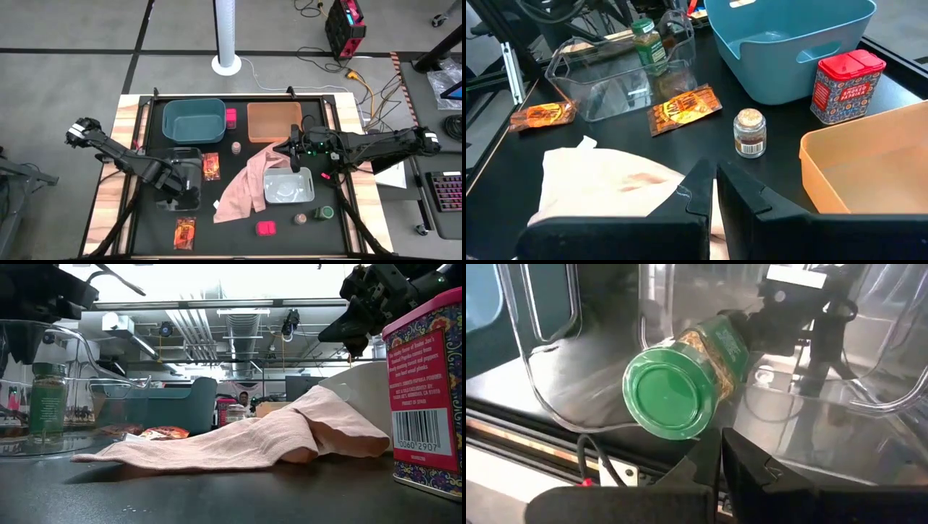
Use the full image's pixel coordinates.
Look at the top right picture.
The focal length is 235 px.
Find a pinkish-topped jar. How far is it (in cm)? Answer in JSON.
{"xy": [749, 131], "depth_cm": 28.1}
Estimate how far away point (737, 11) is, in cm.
50.2
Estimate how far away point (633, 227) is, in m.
0.034
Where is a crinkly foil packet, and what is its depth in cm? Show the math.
Pixel: (685, 108)
Edge pixels: (649, 122), (715, 96)
Apparent span = sqrt((715 - 649)^2 + (122 - 96)^2) = 71 px
Physical span: about 12.2 cm
Distance from the camera = focal length * physical span / apparent span = 235 * 12.2 / 71 = 40.4 cm
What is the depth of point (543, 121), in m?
0.457
